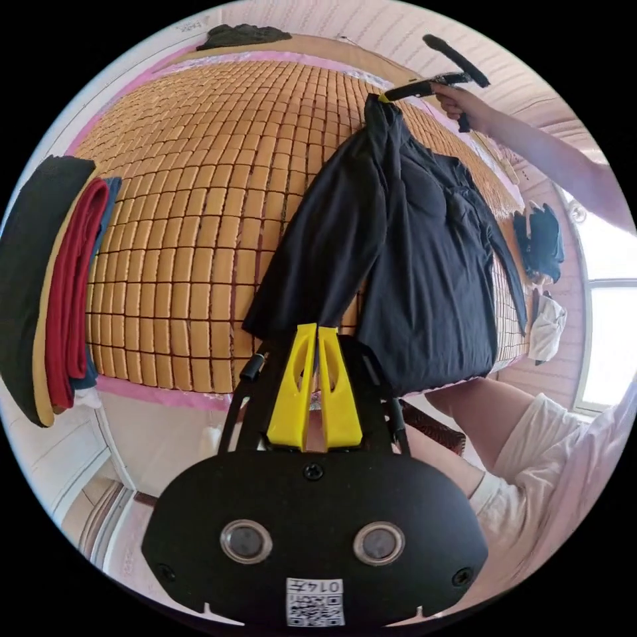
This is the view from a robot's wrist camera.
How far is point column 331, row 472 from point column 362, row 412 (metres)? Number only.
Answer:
0.03
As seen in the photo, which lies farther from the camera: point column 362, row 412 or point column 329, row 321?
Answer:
point column 329, row 321
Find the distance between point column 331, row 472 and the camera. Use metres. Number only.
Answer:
0.05
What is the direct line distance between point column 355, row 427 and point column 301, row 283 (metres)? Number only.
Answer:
0.18
